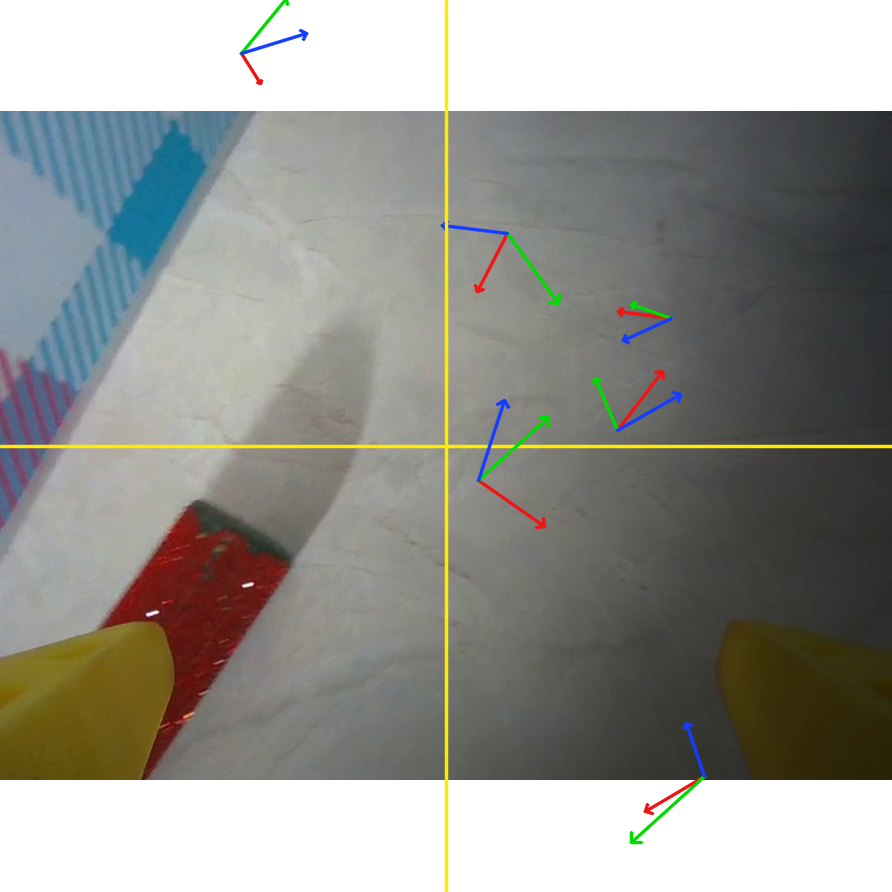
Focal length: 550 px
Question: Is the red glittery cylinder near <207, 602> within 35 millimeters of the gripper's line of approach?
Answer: nope

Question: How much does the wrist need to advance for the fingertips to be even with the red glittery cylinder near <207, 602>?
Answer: 58 millimeters

